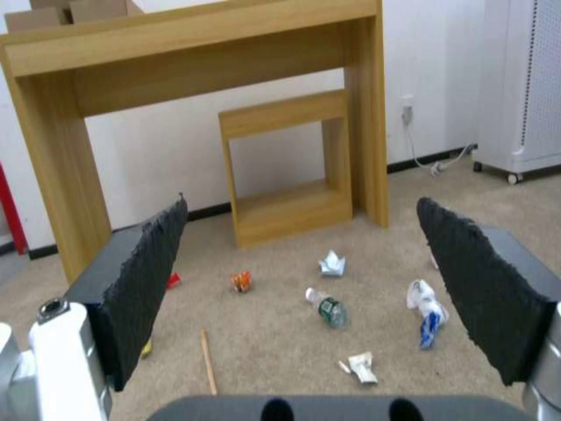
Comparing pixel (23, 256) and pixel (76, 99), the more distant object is pixel (23, 256).
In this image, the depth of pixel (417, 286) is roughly 0.8 metres.
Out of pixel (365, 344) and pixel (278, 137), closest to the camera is pixel (365, 344).
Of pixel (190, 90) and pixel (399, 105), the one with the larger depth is pixel (399, 105).
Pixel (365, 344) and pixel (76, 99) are 1.4 metres apart.
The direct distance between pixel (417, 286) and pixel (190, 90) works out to 1.2 metres.
